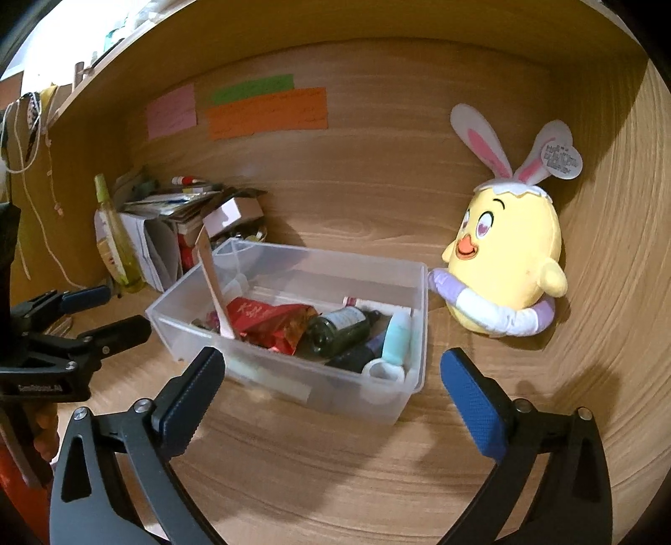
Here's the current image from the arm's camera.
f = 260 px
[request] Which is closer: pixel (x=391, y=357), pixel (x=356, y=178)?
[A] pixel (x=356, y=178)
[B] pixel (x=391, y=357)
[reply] [B]
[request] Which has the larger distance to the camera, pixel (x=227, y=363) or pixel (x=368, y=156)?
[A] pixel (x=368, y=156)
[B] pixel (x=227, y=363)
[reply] [A]
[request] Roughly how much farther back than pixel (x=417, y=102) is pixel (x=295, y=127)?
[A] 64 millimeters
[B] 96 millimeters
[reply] [A]
